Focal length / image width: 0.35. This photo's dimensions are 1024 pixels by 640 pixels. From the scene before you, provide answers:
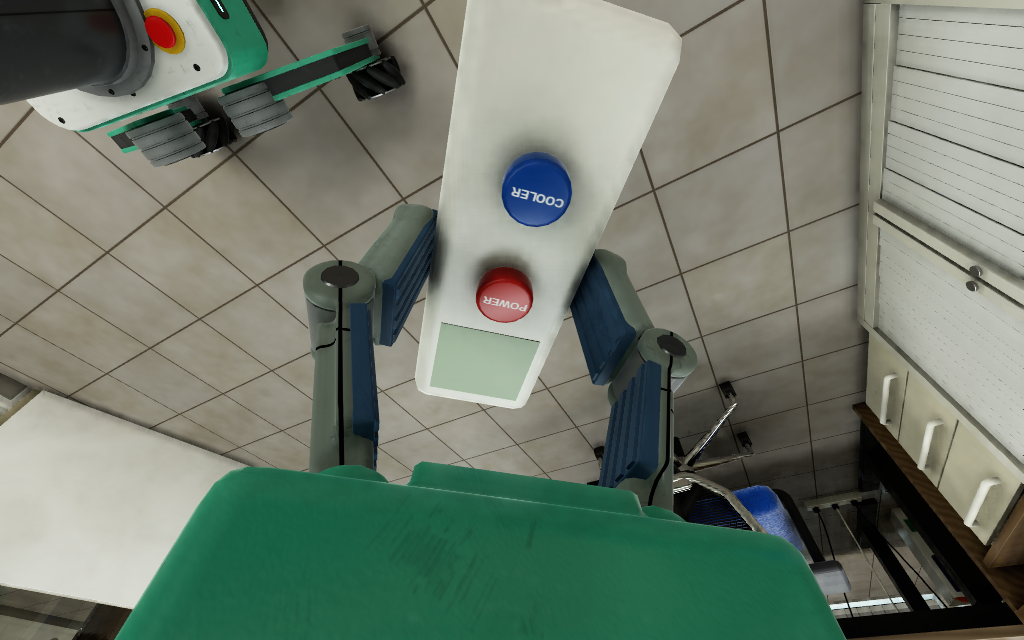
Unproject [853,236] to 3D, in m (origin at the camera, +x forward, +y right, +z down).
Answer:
(1.107, 0.972, -0.238)

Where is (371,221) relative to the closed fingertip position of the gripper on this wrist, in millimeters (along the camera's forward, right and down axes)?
(972, -396, -263)

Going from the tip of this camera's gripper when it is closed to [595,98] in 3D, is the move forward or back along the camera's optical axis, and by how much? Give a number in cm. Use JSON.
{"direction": "back", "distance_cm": 3.6}

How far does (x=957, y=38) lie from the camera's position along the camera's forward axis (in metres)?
0.64

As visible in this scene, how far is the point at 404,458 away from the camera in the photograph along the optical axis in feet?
6.30

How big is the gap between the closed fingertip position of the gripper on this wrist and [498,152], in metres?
0.04

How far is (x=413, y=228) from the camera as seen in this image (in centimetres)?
11.0

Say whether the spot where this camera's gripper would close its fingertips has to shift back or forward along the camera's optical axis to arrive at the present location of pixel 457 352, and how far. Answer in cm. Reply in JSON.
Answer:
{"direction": "forward", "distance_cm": 1.9}

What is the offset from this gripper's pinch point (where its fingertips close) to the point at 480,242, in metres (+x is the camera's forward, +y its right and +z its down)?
(-0.011, -0.008, -0.008)

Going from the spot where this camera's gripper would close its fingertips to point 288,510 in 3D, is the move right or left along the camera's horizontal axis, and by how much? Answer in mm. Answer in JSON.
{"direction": "left", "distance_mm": 20}

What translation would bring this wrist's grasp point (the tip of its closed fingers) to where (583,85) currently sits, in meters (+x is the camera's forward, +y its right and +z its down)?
(-0.037, 0.018, -0.039)

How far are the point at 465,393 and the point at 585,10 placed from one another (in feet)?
0.42

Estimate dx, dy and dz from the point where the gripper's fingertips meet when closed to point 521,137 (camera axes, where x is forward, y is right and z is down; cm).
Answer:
(-3.0, 0.4, -3.0)

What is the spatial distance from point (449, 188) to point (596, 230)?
1.71 inches

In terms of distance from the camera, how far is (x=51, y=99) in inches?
21.65

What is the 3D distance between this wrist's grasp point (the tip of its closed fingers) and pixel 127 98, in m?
0.75

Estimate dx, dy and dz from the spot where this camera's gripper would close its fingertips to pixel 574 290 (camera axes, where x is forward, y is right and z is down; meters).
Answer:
(0.002, 0.022, 0.005)

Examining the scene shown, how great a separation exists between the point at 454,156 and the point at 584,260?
48 mm

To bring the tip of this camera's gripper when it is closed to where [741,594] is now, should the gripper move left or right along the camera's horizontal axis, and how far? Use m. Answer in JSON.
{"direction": "right", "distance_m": 0.027}

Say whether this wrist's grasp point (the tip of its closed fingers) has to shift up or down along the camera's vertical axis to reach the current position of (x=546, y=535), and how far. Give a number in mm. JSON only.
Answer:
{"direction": "down", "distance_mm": 38}
